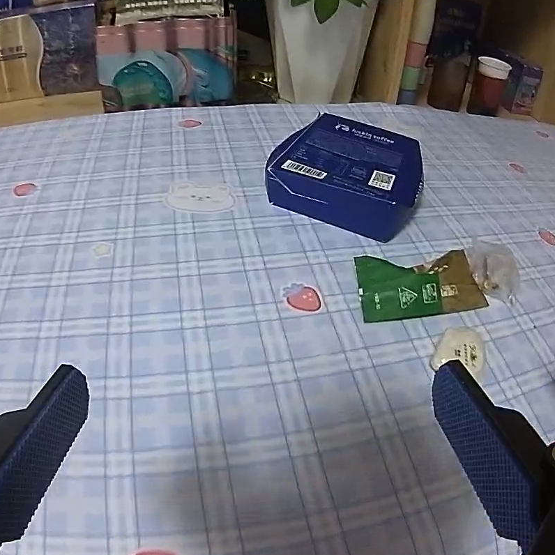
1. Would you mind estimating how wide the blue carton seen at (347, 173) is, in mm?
140 mm
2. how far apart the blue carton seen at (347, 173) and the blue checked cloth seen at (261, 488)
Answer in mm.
274 mm
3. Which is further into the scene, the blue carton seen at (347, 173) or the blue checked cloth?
The blue carton
